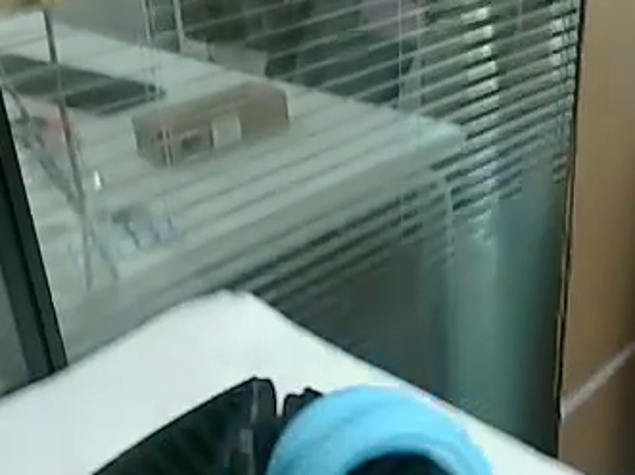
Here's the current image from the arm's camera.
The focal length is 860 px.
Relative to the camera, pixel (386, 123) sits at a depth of 103.6 centimeters.
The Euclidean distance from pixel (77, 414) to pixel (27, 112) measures 25.1 centimeters.
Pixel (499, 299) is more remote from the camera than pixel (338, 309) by 24.8 centimeters.
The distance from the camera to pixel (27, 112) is 71.9 centimeters.
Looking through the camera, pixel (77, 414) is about 69.7 centimeters away.
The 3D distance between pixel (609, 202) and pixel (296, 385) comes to 86.3 centimeters.
